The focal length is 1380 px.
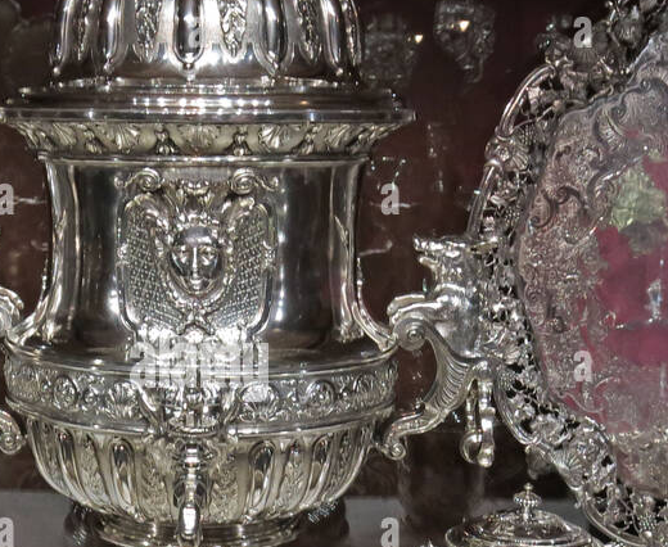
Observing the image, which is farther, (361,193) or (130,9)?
(361,193)

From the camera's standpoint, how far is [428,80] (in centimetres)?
143

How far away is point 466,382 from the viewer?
1.27 metres

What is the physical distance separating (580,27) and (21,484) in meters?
0.73

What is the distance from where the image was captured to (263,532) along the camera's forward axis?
1225 mm

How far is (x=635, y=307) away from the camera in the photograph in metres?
1.40

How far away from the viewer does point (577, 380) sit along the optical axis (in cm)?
139

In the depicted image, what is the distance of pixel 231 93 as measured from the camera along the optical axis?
1090mm

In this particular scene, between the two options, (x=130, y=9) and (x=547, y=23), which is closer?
(x=130, y=9)

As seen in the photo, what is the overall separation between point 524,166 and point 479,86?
11cm

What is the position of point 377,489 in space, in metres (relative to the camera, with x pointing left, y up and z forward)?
(-0.05, -0.23, 1.47)

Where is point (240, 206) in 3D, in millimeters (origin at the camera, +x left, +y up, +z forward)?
(76, 54, 1128)

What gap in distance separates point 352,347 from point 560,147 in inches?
13.1

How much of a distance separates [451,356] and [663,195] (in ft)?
0.96

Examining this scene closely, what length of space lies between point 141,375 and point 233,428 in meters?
0.09

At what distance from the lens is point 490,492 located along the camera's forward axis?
1480 millimetres

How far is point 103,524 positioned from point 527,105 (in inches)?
22.4

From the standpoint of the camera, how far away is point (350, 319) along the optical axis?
1.22 meters

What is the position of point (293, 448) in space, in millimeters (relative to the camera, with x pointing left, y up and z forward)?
(33, -145, 1141)

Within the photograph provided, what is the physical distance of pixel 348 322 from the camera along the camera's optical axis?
1.21m

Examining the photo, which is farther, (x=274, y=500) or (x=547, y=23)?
(x=547, y=23)
